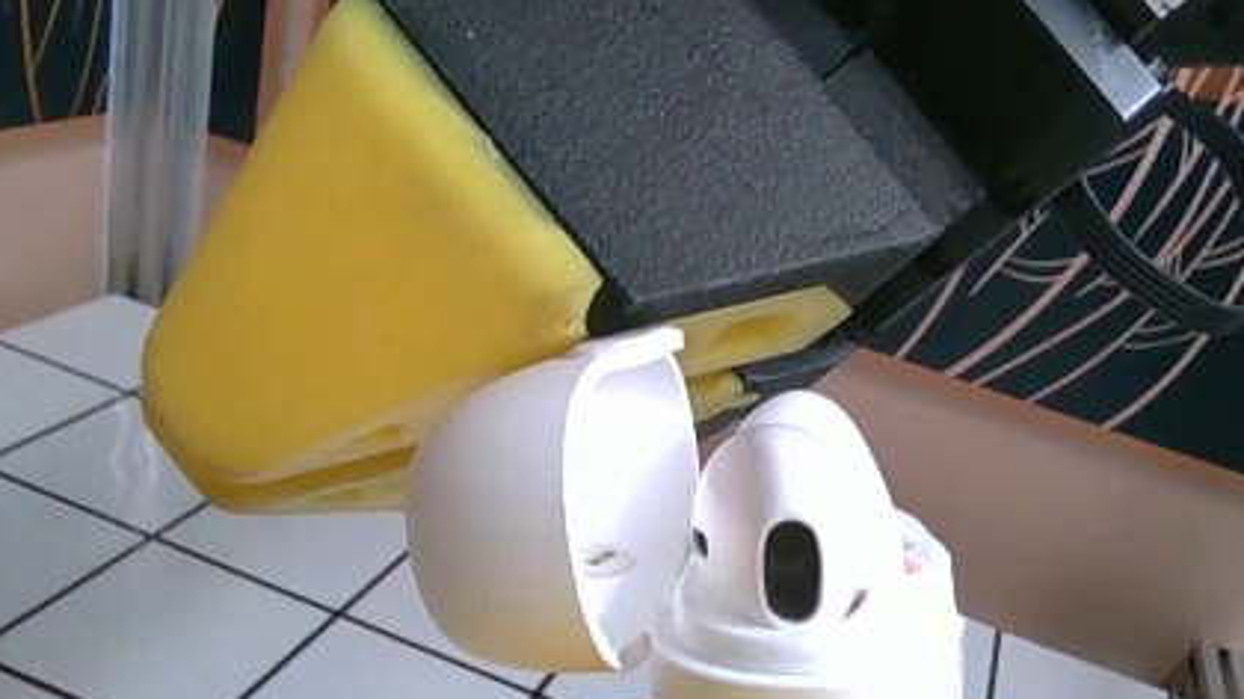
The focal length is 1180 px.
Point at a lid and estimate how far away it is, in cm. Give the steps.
Location: (558, 478)
Edges: (537, 365), (575, 671)
Size in pixels = sqrt((575 - 537)^2 + (671 - 365)^2) = 308 px
Physical size ≈ 2.1 cm
Distance from the camera = focal length * physical size / size in pixels = 1180 * 2.1 / 308 = 8.0 cm
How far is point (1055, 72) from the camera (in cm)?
11.6
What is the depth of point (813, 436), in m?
0.075
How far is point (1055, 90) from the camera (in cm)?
11.7
